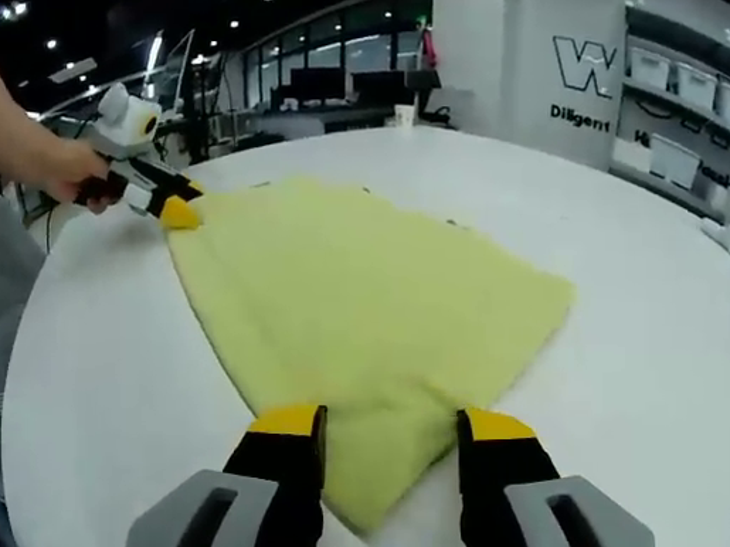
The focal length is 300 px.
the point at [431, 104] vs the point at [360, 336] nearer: The point at [360, 336]
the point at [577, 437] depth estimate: 97 mm
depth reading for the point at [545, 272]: 198 mm
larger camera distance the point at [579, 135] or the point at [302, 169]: The point at [579, 135]
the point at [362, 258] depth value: 219 mm
